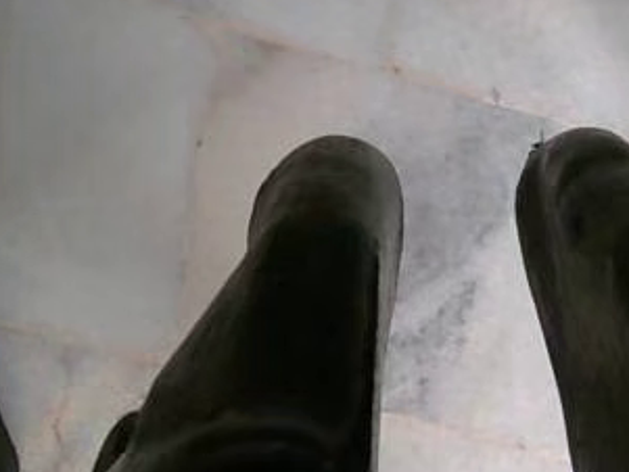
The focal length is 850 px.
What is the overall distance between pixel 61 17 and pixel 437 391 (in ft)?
1.279

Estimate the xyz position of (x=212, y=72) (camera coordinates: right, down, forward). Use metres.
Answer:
(-0.072, -0.120, 0.647)

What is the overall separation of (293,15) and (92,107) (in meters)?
0.161

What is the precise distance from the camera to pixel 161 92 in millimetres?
650

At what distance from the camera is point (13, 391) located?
0.673 metres

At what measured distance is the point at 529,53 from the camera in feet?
2.066

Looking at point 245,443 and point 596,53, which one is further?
point 596,53

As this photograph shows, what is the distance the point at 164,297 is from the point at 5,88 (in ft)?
0.613

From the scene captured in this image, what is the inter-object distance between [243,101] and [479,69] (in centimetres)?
17.7

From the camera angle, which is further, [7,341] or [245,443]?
[7,341]

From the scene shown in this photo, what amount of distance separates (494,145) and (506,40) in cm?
7.8

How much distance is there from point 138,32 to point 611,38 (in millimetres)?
350

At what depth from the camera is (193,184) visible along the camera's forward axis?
65.1 cm

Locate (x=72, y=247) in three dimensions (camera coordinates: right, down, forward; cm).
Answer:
(-17.6, 0.9, 66.1)

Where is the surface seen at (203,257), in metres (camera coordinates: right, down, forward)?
(-0.080, 0.016, 0.653)

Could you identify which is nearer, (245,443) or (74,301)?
(245,443)

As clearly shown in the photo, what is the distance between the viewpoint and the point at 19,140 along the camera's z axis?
0.660 m

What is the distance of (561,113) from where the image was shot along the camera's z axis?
0.630 metres

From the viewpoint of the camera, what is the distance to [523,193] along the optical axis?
100 millimetres

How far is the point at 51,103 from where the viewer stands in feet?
2.152

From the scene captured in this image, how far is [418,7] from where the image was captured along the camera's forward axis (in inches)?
24.97
